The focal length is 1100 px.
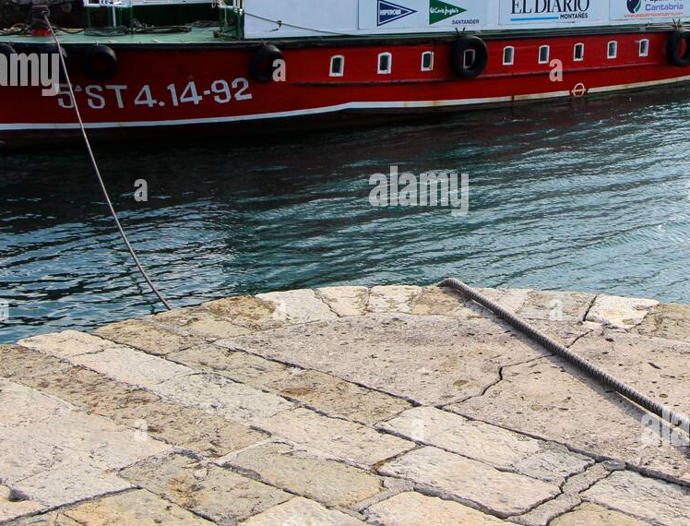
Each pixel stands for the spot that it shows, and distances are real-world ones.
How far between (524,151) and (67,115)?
23.9ft

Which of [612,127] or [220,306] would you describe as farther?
[612,127]

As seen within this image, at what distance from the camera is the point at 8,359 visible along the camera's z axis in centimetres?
712

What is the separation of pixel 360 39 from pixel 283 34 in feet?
4.46

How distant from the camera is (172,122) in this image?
17.8 meters

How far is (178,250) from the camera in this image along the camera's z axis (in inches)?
516

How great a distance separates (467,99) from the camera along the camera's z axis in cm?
2026

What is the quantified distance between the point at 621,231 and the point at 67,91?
8.89m

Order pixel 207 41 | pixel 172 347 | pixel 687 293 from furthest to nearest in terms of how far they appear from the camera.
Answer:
pixel 207 41 → pixel 687 293 → pixel 172 347

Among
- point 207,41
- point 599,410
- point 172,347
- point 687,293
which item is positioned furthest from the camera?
point 207,41

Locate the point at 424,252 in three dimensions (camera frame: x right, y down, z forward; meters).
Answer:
(0.92, -0.12, 12.64)

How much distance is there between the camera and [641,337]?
7.22 metres

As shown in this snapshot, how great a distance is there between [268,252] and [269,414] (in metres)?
6.85

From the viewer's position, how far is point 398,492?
519 cm

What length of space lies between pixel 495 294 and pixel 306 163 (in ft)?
30.1

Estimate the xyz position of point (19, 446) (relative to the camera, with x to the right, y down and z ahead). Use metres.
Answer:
(-1.67, 0.94, 5.80)

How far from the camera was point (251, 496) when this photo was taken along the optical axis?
520 centimetres

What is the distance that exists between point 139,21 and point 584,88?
8733mm

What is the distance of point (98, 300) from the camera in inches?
448

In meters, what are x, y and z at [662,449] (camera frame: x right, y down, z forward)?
(1.62, 0.96, 5.54)

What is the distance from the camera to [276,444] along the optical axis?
5.77 meters

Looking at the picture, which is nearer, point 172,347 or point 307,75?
point 172,347

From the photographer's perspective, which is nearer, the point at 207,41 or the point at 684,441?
the point at 684,441
